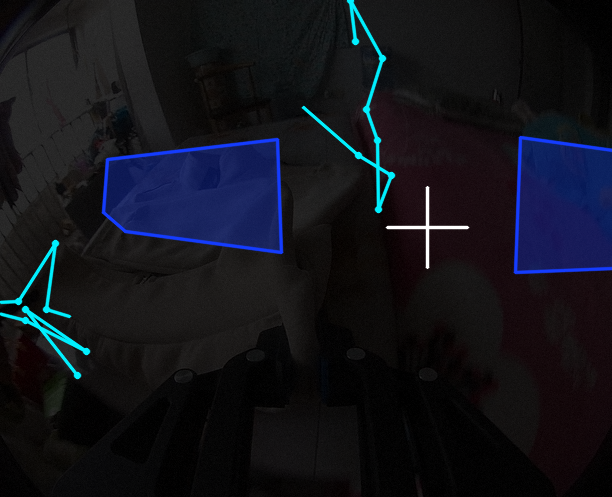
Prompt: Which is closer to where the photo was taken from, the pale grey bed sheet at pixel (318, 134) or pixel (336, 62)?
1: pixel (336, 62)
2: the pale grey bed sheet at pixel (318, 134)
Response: 2

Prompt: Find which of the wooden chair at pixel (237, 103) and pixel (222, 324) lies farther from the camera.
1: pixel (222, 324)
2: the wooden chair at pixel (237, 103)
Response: 2

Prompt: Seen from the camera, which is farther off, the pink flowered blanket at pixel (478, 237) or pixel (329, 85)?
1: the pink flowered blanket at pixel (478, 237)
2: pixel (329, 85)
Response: 2

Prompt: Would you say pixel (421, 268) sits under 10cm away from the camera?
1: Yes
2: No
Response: 2

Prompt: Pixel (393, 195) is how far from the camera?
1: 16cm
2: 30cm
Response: 2

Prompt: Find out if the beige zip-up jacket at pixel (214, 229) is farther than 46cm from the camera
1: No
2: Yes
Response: 1

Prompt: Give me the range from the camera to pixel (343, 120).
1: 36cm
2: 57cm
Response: 2

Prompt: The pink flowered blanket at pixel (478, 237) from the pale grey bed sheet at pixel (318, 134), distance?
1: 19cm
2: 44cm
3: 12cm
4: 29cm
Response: 2

